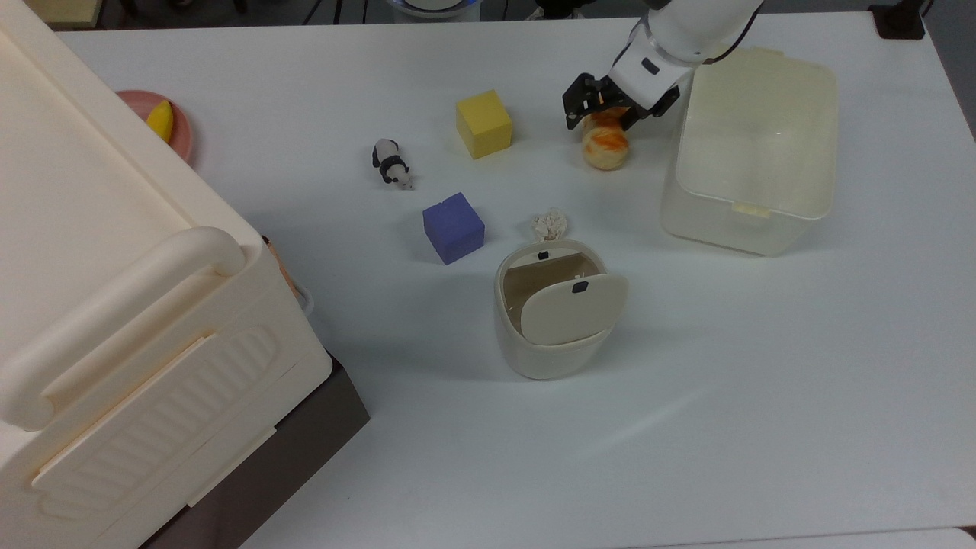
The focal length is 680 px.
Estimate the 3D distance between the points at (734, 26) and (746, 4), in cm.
3.7
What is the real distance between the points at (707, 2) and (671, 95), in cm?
21.7
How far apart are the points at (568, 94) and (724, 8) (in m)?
0.26
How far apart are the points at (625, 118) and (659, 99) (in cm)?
6.6
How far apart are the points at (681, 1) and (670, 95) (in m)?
0.20
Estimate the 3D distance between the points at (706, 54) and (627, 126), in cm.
22.1
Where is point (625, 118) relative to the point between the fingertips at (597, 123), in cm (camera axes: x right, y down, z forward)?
4.1, -0.8, 0.5
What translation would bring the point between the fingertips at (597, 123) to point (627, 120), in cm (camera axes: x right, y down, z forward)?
4.3, -0.5, 0.2
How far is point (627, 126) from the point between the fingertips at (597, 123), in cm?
4.3
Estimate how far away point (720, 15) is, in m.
0.69
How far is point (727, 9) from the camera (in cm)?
68.3
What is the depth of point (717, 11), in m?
0.69
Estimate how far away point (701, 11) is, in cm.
69.4
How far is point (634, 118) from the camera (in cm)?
95.5
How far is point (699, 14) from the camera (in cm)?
69.9
